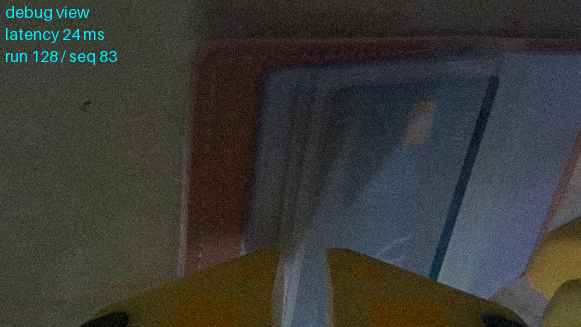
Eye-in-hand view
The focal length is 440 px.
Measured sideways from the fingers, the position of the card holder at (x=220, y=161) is 1.6cm to the left.
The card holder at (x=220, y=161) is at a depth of 8.4cm.
